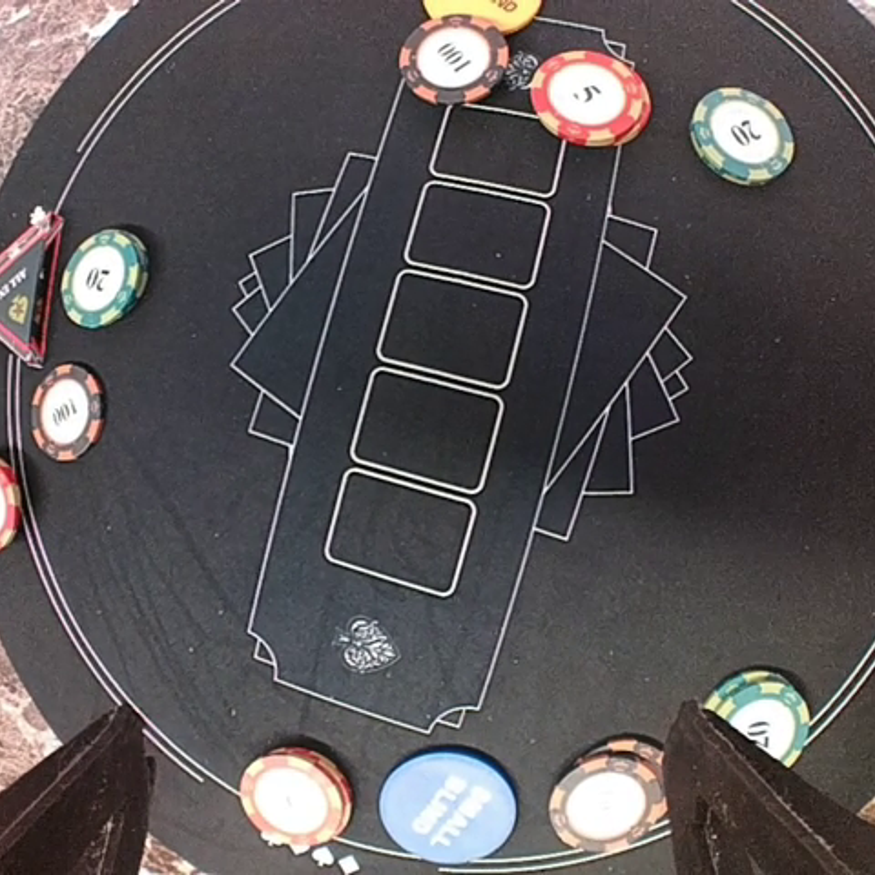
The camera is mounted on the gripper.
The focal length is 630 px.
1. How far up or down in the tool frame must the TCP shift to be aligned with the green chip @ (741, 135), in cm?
Move the gripper 10.6 centimetres up.
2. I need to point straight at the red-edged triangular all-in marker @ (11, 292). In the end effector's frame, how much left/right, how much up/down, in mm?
Move 179 millimetres left and 44 millimetres up.
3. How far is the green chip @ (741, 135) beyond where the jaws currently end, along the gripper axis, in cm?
Estimated 15.4 centimetres.
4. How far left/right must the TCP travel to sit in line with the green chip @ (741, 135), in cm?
My estimate is 12.0 centimetres right.
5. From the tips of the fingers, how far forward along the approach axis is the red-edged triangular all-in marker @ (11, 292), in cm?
Estimated 18.1 centimetres.
